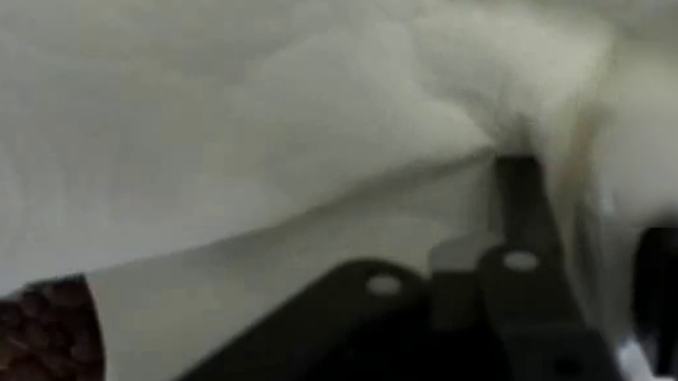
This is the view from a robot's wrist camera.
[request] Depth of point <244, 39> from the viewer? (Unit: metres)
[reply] About 0.172 metres.
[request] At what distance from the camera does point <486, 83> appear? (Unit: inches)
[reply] It's about 6.5 inches away.
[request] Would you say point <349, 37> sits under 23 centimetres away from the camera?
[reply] yes
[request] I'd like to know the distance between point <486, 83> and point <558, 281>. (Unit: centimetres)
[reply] Close to 5.2 centimetres.
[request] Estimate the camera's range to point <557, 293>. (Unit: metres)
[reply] Maybe 0.120 metres.
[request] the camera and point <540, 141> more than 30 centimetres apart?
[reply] no
